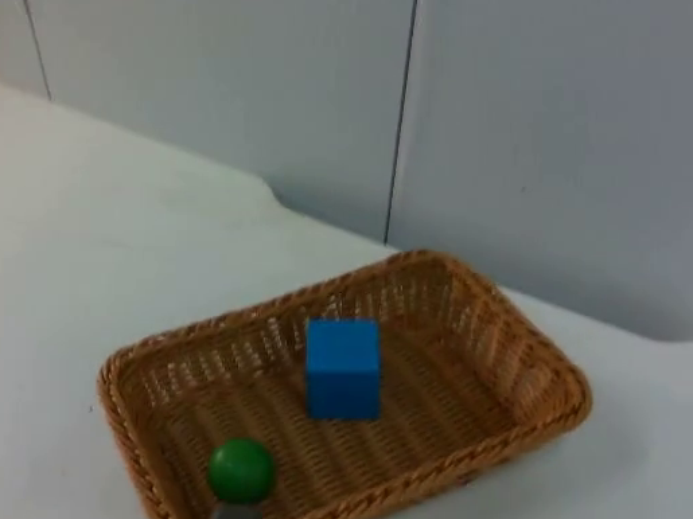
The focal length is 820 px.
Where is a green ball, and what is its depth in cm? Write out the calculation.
Position in the image: (240, 464)
Endpoints: (209, 471), (273, 471)
Span in the image = 273 - 209 = 64 px
Actual span: about 4.2 cm
Distance from the camera = focal length * actual span / span in the image = 820 * 4.2 / 64 = 53.8 cm
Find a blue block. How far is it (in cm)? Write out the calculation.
Position in the image: (345, 369)
Endpoints: (343, 320), (343, 418)
Span in the image = 418 - 320 = 98 px
Actual span: about 7.1 cm
Distance from the camera = focal length * actual span / span in the image = 820 * 7.1 / 98 = 59.4 cm
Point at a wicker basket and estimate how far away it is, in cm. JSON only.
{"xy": [479, 389], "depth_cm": 61.3}
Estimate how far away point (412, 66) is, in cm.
64.9
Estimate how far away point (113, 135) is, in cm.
88.4
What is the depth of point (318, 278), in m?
0.723
